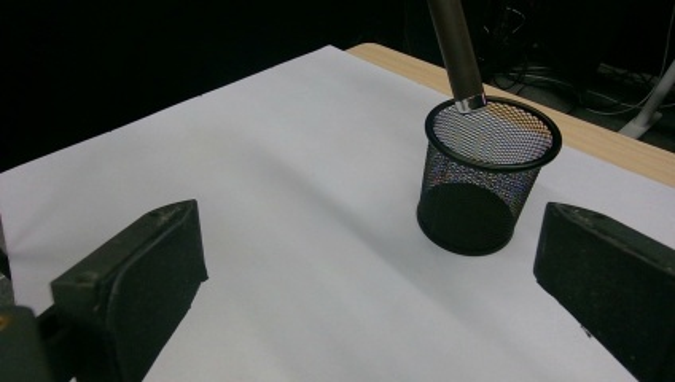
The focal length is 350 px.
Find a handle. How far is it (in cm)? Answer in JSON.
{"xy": [462, 81], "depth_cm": 21.5}
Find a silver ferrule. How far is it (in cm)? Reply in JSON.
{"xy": [475, 102], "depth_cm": 21.8}
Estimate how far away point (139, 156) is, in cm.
40.2
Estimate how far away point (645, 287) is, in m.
0.060
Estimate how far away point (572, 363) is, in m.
0.220
